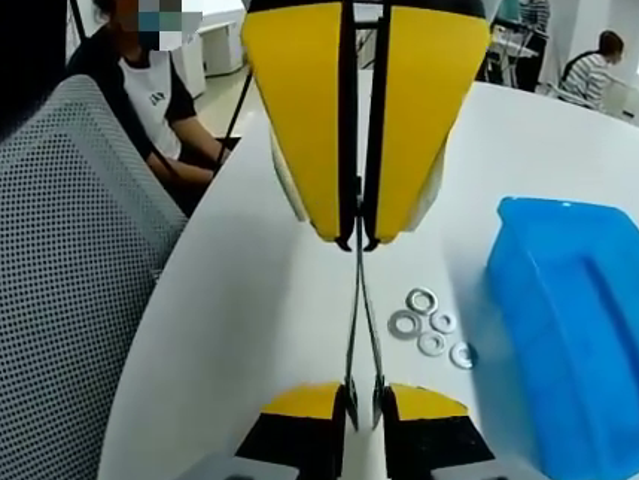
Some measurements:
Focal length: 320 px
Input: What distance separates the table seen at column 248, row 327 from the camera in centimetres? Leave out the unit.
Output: 17.4
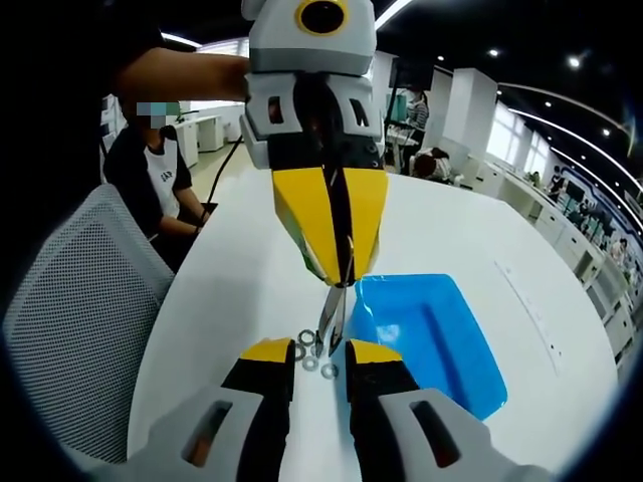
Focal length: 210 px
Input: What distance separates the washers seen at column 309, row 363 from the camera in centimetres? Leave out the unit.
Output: 17.9
